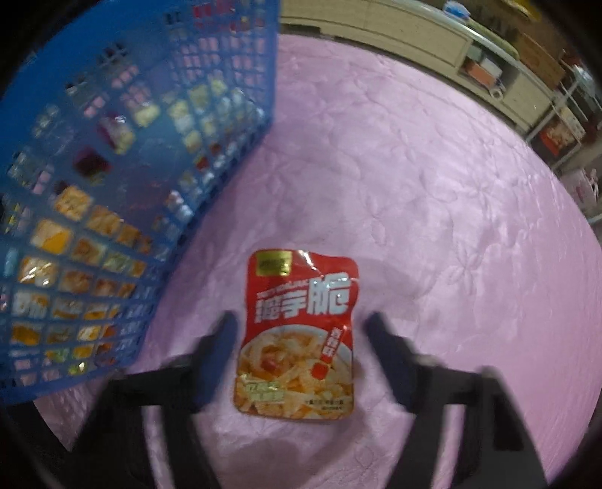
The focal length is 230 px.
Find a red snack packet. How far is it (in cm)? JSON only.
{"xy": [297, 335], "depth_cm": 9.8}
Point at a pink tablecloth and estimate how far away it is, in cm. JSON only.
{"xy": [433, 188], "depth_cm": 12.5}
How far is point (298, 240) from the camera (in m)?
0.12
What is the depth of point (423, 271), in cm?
11.1
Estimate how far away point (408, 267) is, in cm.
11.1
